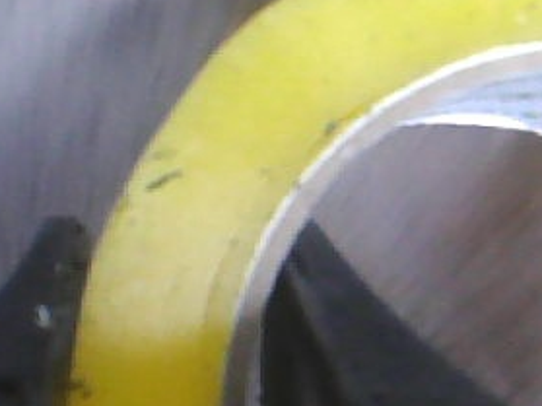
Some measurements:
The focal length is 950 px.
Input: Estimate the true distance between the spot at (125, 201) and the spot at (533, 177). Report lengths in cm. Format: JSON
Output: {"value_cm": 14.8}
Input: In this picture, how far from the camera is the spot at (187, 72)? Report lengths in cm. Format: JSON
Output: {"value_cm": 21.0}
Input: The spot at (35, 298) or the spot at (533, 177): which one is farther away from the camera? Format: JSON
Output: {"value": "spot at (533, 177)"}
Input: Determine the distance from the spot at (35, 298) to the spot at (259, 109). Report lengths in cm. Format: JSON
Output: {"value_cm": 2.9}
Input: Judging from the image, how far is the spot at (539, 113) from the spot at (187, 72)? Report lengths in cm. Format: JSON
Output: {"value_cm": 8.9}
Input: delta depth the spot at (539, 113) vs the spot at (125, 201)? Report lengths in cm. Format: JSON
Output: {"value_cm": 4.6}
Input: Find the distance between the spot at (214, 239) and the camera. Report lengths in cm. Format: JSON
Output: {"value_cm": 9.5}
